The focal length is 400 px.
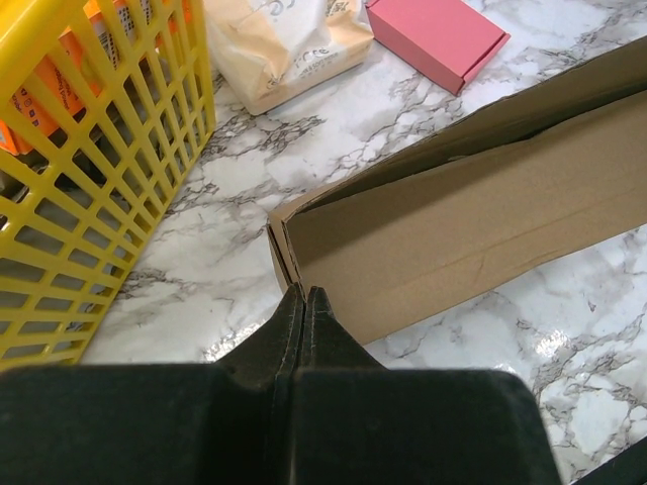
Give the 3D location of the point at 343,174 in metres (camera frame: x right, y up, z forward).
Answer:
(0.016, 0.069, 0.373)

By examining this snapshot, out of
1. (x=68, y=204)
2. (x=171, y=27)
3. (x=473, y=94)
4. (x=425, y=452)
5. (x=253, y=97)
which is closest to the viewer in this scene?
(x=425, y=452)

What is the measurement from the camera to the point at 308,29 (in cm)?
33.4

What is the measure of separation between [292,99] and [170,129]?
0.483 feet

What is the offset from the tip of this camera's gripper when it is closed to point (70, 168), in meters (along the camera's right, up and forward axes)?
(-0.118, 0.057, 0.041)

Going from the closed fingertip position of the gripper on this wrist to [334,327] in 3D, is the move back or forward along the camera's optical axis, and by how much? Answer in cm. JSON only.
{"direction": "back", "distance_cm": 4.8}

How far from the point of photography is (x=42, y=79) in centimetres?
15.4

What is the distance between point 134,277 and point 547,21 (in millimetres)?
509

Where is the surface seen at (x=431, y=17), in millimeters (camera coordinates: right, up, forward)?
(107, 233, 398)

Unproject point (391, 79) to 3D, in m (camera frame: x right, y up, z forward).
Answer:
(0.067, 0.173, 0.405)

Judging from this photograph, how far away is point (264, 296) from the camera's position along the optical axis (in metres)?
0.336

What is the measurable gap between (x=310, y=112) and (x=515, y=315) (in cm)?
26.7

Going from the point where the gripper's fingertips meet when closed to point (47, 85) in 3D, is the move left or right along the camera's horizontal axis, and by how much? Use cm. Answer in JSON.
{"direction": "left", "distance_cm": 10.6}

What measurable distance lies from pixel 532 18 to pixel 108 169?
46.8 cm

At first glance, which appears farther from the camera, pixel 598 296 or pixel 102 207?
pixel 598 296

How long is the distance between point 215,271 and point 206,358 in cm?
7.2

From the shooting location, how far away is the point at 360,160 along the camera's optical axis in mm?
378

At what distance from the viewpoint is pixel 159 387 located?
33 millimetres

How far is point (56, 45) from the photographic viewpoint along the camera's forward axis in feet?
0.485

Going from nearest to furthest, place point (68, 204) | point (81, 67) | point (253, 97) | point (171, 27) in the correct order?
point (81, 67)
point (68, 204)
point (171, 27)
point (253, 97)

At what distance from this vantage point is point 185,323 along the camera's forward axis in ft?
1.068

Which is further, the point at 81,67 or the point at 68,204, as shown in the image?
the point at 68,204

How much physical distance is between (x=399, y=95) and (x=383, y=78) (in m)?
0.025

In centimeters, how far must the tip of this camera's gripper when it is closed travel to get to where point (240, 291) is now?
19.9

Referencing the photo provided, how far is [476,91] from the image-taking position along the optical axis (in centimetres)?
40.8

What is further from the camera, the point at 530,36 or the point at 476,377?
the point at 530,36

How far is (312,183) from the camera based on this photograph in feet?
1.204
